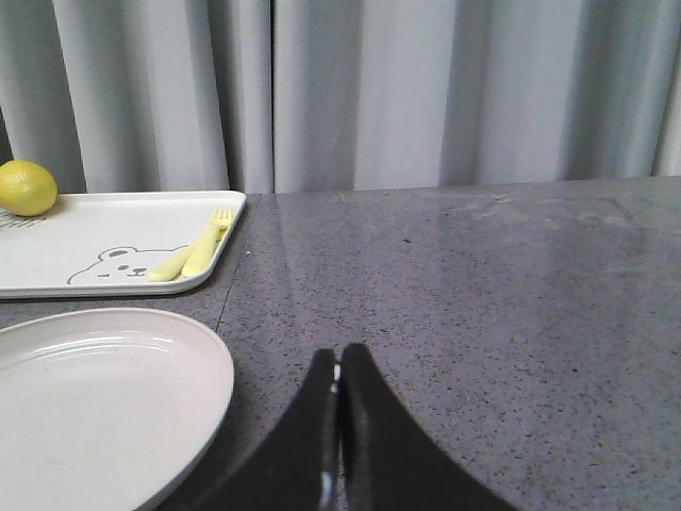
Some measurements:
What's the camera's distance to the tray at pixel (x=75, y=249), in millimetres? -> 537
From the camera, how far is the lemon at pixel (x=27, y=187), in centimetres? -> 60.1
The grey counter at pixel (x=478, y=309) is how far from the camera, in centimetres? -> 41.2
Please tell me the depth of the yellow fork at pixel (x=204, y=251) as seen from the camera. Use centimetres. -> 49.7
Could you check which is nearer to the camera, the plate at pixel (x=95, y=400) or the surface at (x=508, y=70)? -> plate at pixel (x=95, y=400)
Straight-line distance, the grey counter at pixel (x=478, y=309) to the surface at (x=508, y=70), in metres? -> 0.412
